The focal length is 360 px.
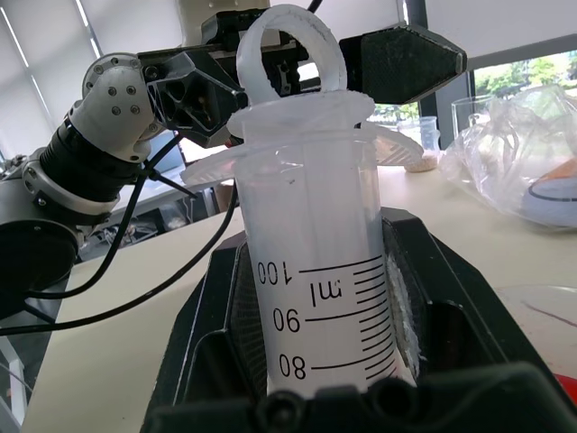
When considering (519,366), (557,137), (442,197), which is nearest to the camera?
(519,366)

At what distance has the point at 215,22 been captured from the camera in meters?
0.134

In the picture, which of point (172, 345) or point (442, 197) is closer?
point (172, 345)

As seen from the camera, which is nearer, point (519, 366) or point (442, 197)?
point (519, 366)

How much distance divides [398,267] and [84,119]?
0.216 meters

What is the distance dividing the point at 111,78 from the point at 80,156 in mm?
61

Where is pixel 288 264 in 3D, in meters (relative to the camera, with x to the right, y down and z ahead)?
(0.001, 0.010, 0.077)

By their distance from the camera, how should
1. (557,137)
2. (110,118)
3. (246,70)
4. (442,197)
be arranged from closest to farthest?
1. (246,70)
2. (110,118)
3. (557,137)
4. (442,197)

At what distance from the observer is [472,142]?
0.441m

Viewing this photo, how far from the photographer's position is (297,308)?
0.253ft

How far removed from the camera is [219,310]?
68 mm

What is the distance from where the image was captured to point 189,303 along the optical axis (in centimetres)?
7.1

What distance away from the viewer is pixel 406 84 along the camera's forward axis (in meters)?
0.128

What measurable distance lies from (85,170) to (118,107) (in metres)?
0.054

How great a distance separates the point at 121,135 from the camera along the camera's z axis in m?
0.225

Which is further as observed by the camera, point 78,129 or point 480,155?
point 480,155

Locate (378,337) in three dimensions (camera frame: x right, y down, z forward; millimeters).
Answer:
(21, 27, 80)

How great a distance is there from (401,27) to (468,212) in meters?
0.429

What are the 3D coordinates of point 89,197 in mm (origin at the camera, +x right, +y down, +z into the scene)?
(-137, -14, 250)

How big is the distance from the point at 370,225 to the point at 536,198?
1.314 ft

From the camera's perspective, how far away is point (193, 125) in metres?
0.128

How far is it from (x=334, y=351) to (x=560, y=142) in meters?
0.445

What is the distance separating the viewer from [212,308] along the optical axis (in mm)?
68
